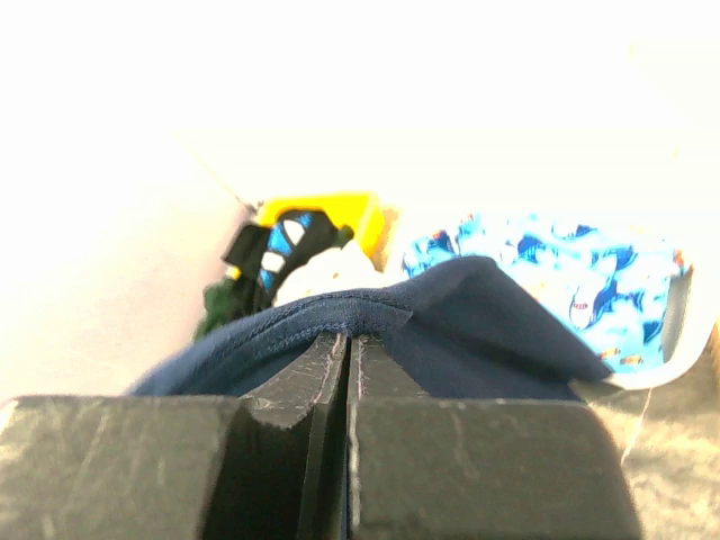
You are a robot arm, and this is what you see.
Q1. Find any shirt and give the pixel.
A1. <450, 326>

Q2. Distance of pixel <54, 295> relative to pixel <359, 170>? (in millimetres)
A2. 534 mm.

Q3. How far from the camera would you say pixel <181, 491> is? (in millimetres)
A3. 30 mm.

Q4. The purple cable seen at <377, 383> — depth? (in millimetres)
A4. I don't see any purple cable in this image.

